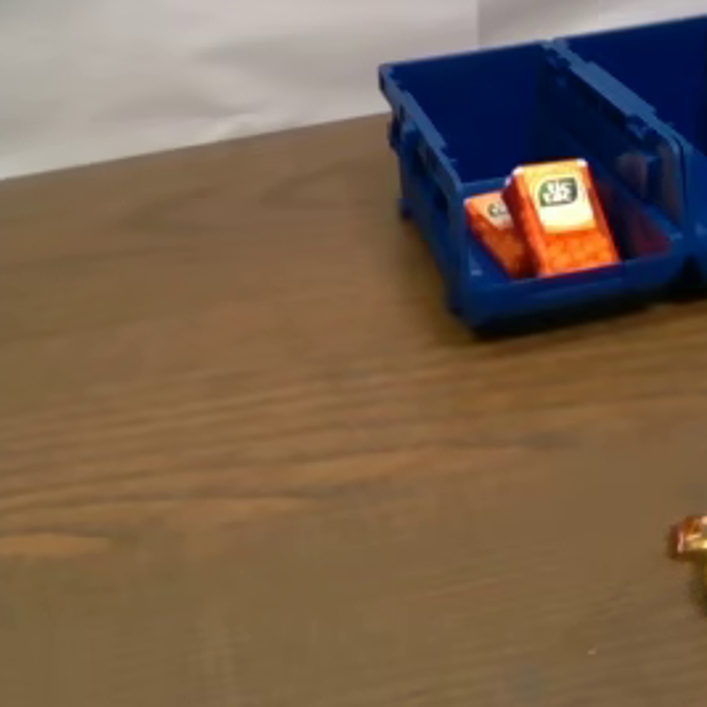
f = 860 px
[request] gripper aperture needed for the orange box at (552, 202)?
[reply] 3.8 centimeters
[request] How much distance separates the camera from the orange box at (552, 202)?
[reply] 39.5 centimeters
